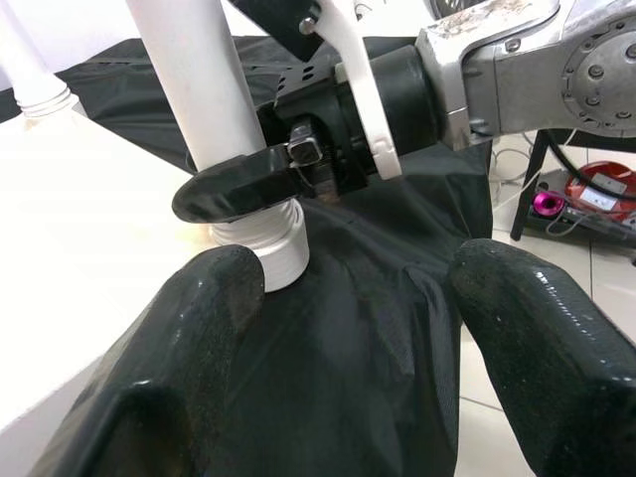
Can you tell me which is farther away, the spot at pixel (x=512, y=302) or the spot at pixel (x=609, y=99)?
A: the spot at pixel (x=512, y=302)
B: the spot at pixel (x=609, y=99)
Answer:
B
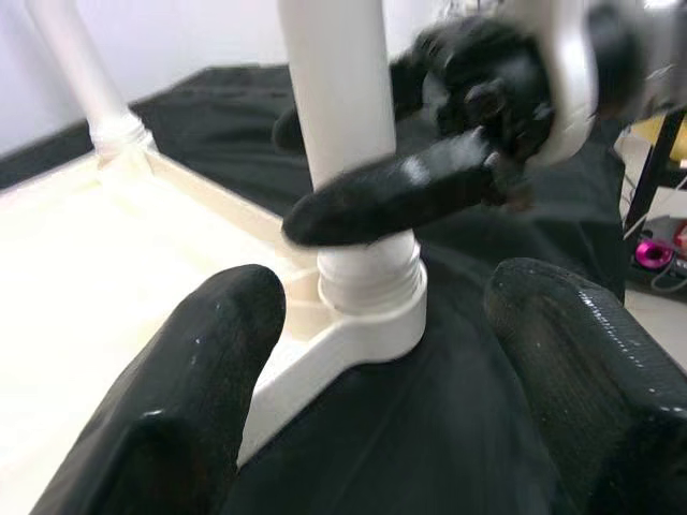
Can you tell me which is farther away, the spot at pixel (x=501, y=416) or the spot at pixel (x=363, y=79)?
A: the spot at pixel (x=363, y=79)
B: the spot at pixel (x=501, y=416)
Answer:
B
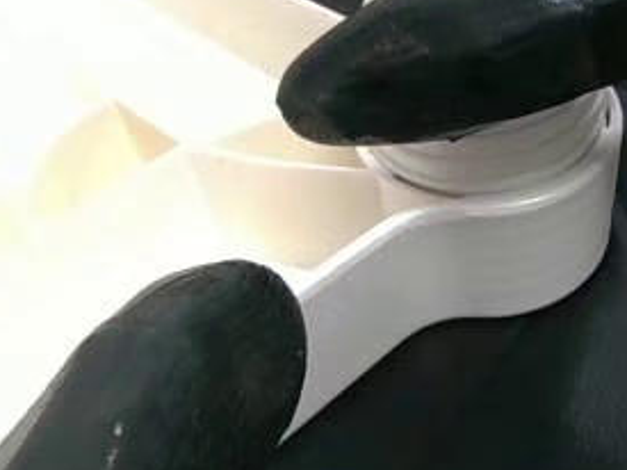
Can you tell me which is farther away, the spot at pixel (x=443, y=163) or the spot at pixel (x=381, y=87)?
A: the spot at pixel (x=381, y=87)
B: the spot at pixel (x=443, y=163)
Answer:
B
